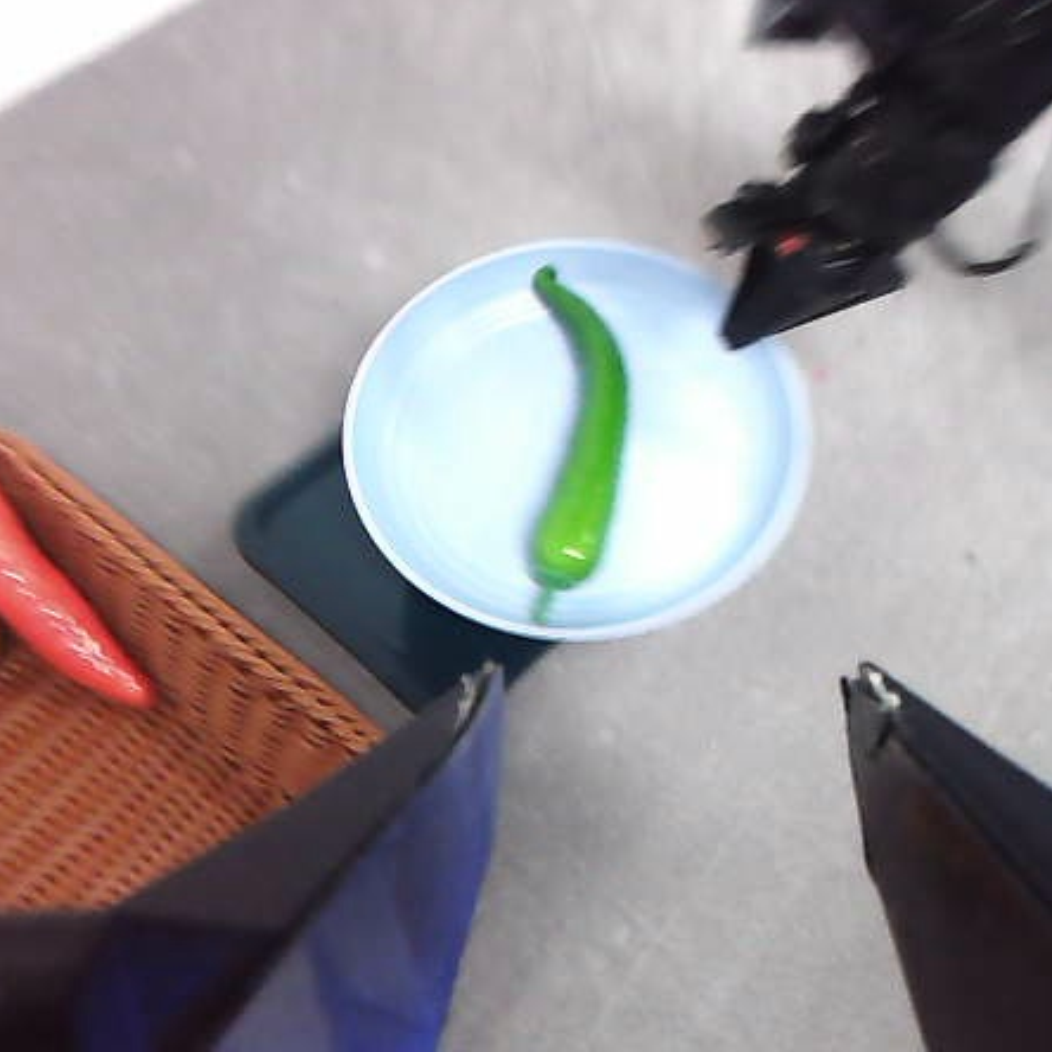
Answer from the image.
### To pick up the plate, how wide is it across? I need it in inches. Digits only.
7

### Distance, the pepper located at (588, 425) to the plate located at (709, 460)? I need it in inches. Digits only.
2

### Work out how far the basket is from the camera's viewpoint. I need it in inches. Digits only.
18

